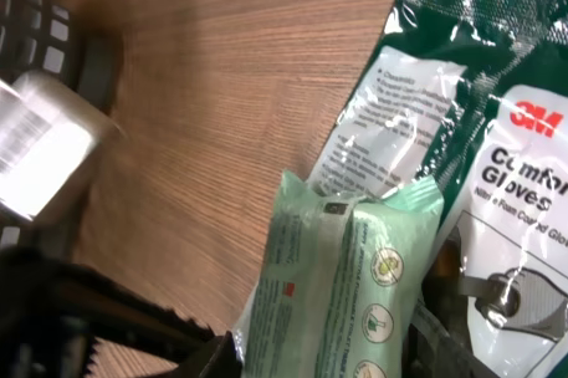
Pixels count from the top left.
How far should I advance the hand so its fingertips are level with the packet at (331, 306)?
4.3 centimeters.
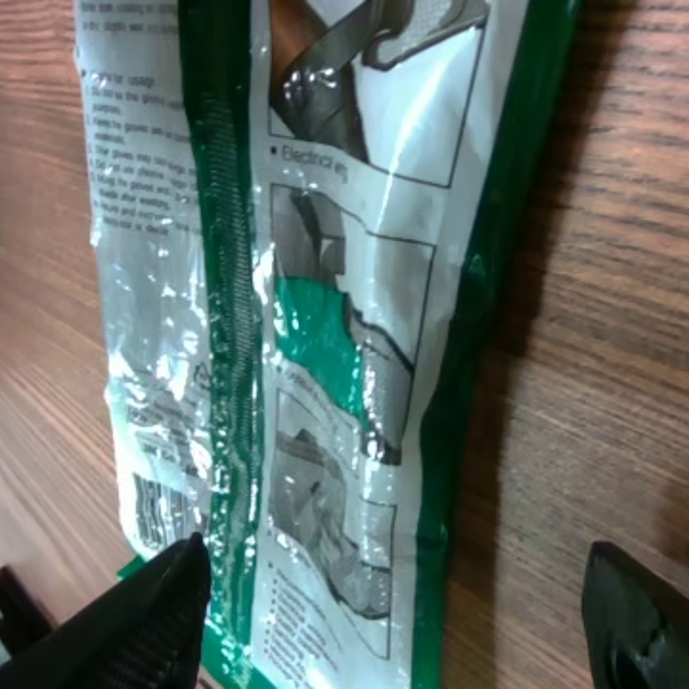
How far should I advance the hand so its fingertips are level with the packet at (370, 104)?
2.9 centimeters.
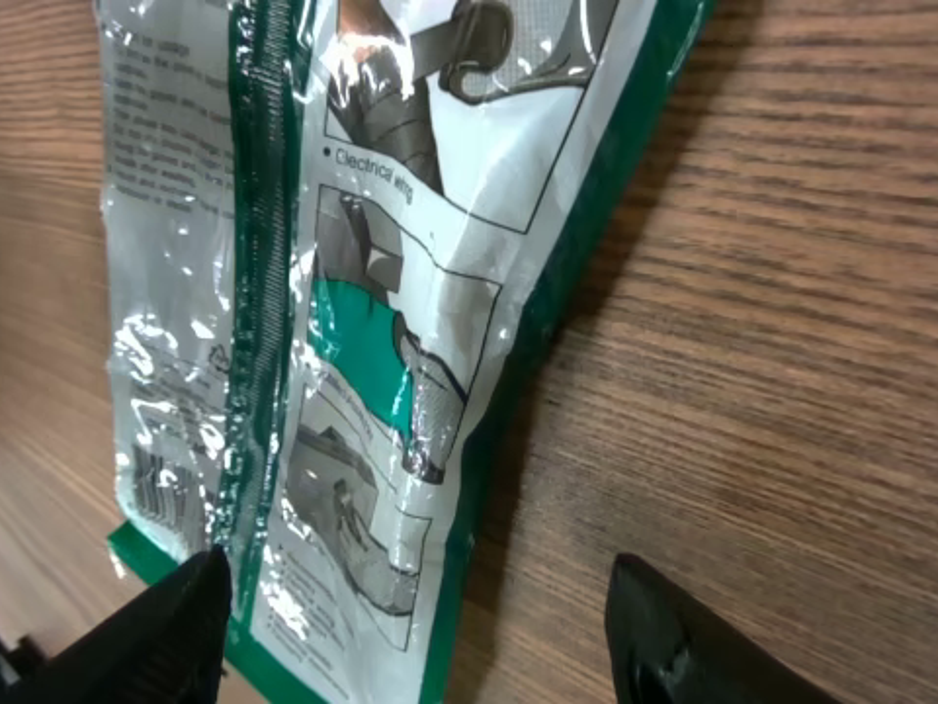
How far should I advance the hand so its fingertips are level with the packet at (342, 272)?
4.4 centimeters.
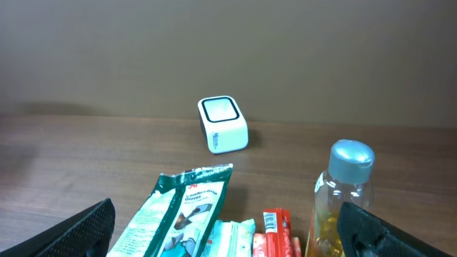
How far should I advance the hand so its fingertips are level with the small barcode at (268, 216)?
14.4 centimeters.
